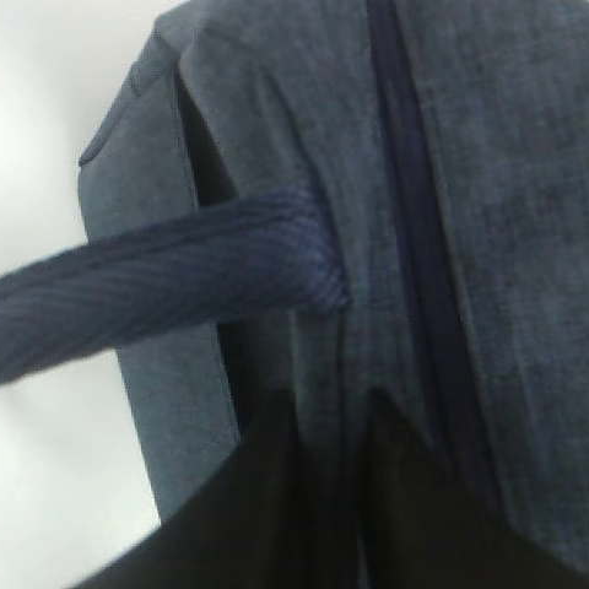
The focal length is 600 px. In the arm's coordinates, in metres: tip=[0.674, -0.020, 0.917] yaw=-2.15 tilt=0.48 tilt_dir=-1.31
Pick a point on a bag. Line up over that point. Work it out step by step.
Bag: pixel (527, 355)
Going straight down, the gripper lands at: (215, 341)
Gap right in the picture ≈ 0.032 m
Gap up in the picture ≈ 0.017 m (as if seen from straight overhead; perspective puts the point's pixel below the landing spot)
Picture right, in the arm's axes = (cos(yaw), sin(yaw)) = (cos(-2.15), sin(-2.15)) = (-0.547, -0.837)
Picture up, in the arm's axes = (-sin(yaw), cos(yaw)) = (0.837, -0.547)
Move = gap right × picture right + gap up × picture up = 0.032 × (-0.547, -0.837) + 0.017 × (0.837, -0.547) = (-0.003, -0.036) m
New position = tip + move = (0.674, -0.020) + (-0.003, -0.036) = (0.671, -0.056) m
Distance to move = √((-0.003)² + (-0.036)²) = 0.036 m
Lined up already (within 0.02 m)? 0.036 ≥ 0.02, so no
